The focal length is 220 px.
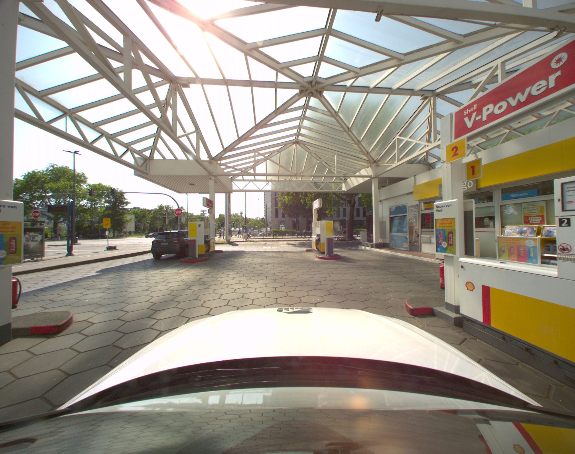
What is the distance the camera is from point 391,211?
1450 centimetres

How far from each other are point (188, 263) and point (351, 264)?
22.6 ft

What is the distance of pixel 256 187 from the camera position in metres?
19.7

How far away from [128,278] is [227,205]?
760 inches

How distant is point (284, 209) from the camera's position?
2470 inches

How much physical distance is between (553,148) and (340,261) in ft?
23.8

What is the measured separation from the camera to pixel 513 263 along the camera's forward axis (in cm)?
260

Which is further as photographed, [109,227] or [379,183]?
[109,227]

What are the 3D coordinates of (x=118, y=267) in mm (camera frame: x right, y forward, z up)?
(-7260, 9046, -1742)

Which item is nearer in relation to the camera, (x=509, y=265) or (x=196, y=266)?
(x=509, y=265)

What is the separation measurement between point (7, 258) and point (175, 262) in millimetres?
7269

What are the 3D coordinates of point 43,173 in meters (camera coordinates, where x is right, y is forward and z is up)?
(-61.08, 53.05, 12.76)

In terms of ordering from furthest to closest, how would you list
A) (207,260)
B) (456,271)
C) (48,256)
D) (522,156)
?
1. (48,256)
2. (207,260)
3. (522,156)
4. (456,271)

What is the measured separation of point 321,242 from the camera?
11.9m

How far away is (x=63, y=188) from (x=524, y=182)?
254 feet

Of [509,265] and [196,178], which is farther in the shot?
[196,178]

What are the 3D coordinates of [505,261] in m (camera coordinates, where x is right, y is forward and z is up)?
(2.67, 2.69, -0.45)

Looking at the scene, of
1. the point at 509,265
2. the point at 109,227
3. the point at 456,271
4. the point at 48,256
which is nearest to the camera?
the point at 509,265

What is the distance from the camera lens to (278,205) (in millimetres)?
77669

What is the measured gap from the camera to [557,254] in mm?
2079

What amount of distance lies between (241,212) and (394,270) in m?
52.6

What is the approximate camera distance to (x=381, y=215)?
1587 centimetres

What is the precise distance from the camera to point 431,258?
30.6 feet
